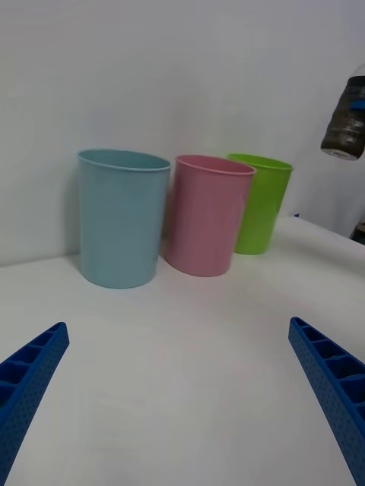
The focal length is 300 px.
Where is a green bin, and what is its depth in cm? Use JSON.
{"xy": [260, 201], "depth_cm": 66.1}
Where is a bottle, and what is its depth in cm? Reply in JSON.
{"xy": [347, 120], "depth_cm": 42.3}
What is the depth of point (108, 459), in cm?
27.6
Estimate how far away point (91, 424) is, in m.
0.30
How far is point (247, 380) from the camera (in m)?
0.38
